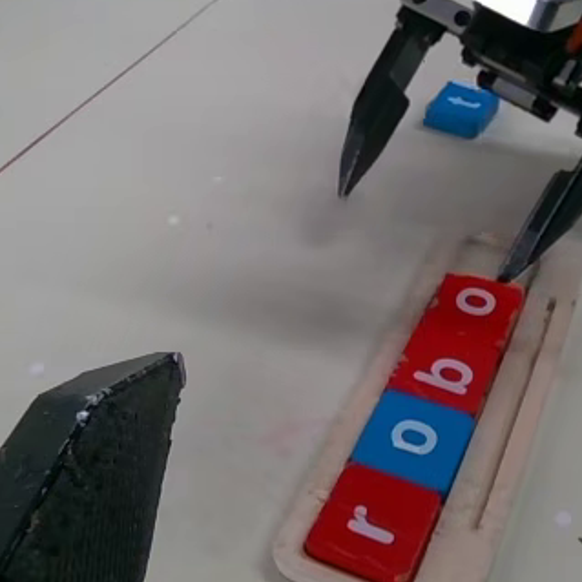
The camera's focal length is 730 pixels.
Operator: Give me the range from the camera to the blue block located at (394, 446).
Robot: 0.222 m.
Operator: In this image, is the blue block located at (394, 446) narrower than 0.07 m?
Robot: Yes.
